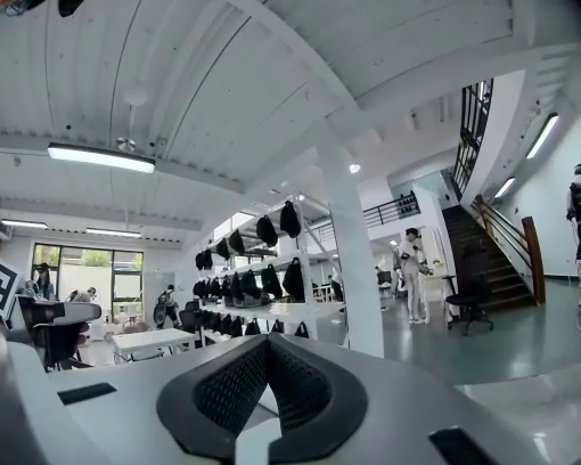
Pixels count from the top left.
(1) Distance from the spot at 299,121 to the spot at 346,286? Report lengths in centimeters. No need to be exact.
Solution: 172 cm
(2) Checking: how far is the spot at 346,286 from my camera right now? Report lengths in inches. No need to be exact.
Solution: 53 in
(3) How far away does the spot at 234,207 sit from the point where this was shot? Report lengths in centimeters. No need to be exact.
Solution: 293 cm
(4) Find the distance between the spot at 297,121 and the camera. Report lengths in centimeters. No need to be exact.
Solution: 173 cm
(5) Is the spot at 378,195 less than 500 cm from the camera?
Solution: Nope
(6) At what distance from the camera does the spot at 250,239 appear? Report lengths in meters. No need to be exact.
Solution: 2.11 m
